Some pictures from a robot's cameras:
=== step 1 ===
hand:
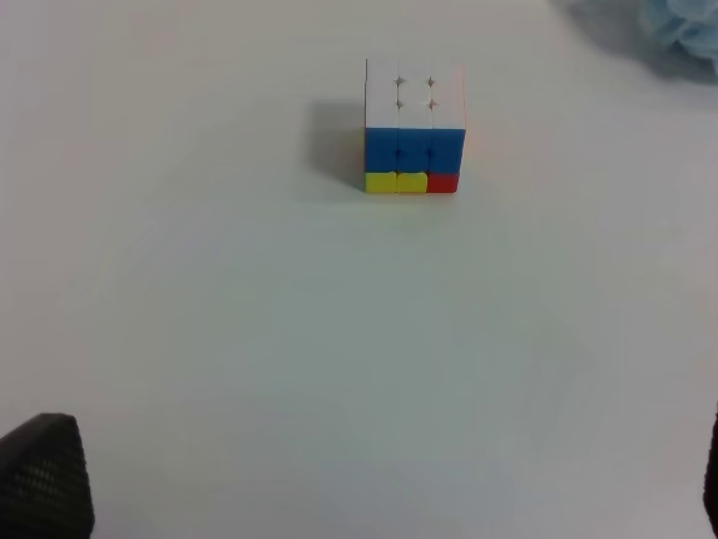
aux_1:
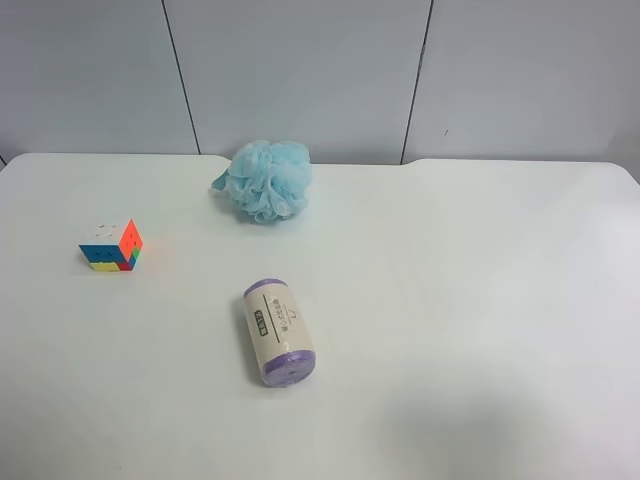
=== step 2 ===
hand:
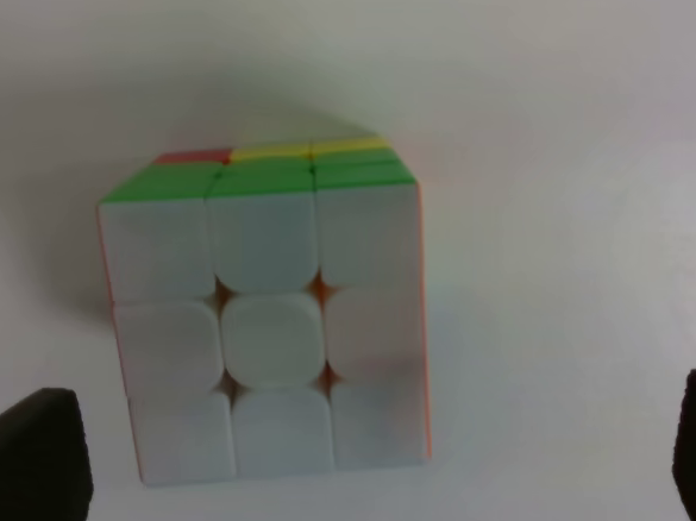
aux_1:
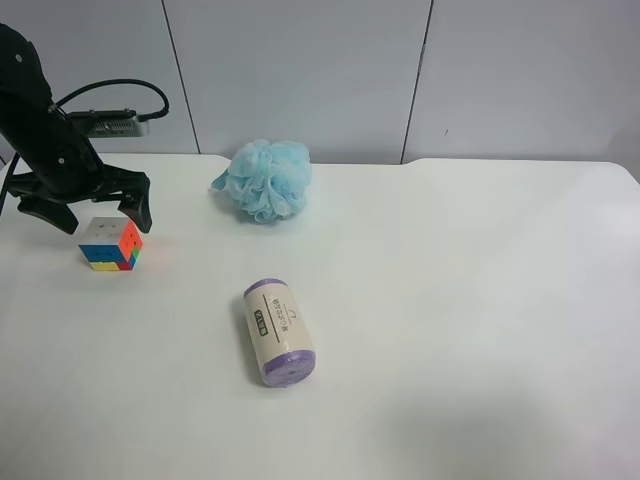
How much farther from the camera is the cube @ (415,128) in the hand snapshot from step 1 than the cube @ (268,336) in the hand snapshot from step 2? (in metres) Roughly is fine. 0.28 metres
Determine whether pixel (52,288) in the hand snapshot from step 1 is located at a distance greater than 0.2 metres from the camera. Yep
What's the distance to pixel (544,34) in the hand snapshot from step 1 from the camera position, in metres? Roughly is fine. About 0.54 metres
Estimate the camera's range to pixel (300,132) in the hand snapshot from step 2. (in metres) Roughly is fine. About 0.18 metres
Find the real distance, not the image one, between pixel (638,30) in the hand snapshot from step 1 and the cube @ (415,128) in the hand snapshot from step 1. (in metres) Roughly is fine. About 0.23 metres
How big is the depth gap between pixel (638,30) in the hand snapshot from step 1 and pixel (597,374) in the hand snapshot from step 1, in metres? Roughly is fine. About 0.15 metres
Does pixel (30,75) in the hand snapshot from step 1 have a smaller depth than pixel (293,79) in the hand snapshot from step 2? Nope
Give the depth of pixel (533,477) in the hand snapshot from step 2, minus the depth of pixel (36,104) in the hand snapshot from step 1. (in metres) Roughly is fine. -0.29 metres
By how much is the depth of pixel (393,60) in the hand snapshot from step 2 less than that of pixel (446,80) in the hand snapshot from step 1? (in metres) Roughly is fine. 0.26 metres
